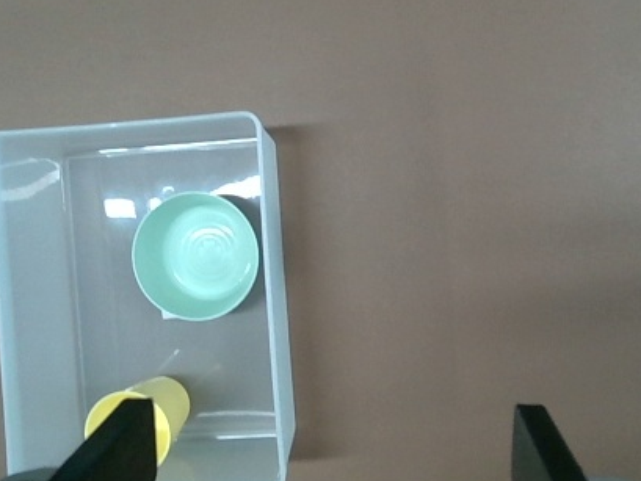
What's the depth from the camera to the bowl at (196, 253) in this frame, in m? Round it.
Around 0.62 m.
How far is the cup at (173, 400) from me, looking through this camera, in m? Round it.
Its depth is about 0.58 m.
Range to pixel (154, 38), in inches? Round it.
24 in.
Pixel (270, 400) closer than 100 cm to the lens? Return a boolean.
true
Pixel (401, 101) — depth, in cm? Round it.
Roughly 59 cm.
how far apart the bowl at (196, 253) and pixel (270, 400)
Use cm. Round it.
I'd say 16 cm.
